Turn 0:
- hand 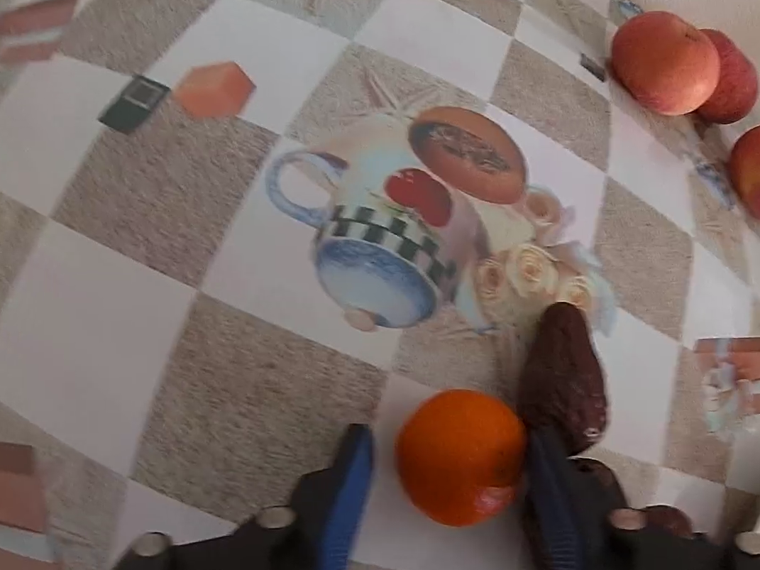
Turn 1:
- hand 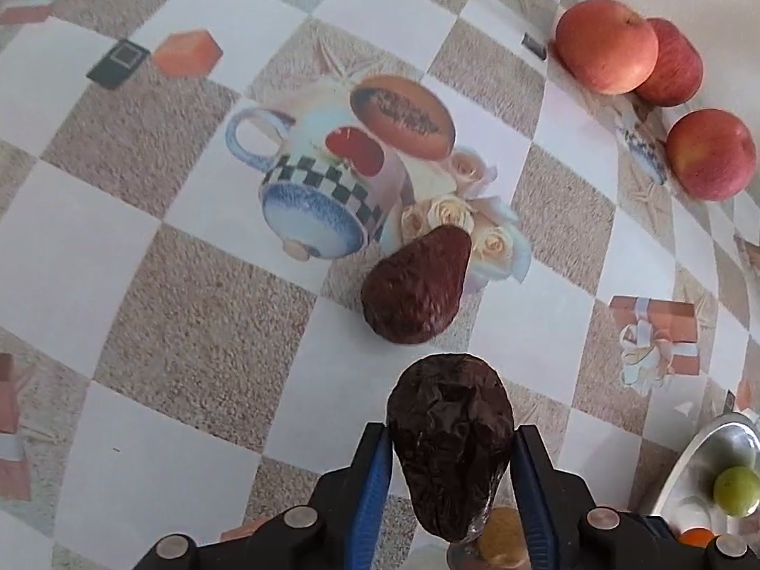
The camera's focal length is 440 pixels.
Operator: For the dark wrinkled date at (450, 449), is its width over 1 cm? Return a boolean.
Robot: true
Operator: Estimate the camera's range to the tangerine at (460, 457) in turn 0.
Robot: 10.9 cm
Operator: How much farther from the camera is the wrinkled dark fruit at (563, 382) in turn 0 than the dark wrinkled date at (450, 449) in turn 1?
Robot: 2.3 cm
